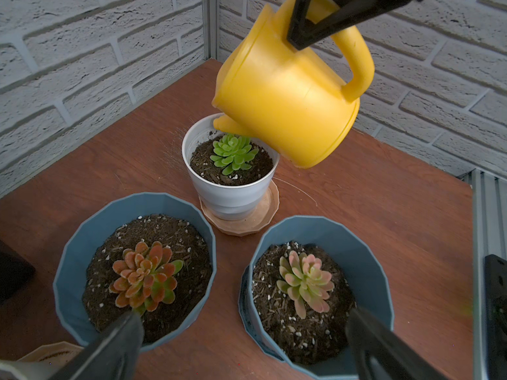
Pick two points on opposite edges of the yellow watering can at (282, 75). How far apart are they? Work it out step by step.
True span ≈ 12.6 cm
Opposite edges: (236, 48), (355, 118)
Span in pixels = √((355 − 236)² + (118 − 48)²) = 138 px
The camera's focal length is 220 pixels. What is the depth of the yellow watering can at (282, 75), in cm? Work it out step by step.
Distance from the camera = focal length × true span ÷ span in pixels = 220 × 12.6 ÷ 138 = 20.1 cm
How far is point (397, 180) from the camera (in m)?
0.466
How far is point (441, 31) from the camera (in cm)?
39.8
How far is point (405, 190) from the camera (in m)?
0.456
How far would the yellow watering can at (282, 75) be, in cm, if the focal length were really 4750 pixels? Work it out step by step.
Distance from the camera = focal length × true span ÷ span in pixels = 4750 × 12.6 ÷ 138 = 433.7 cm
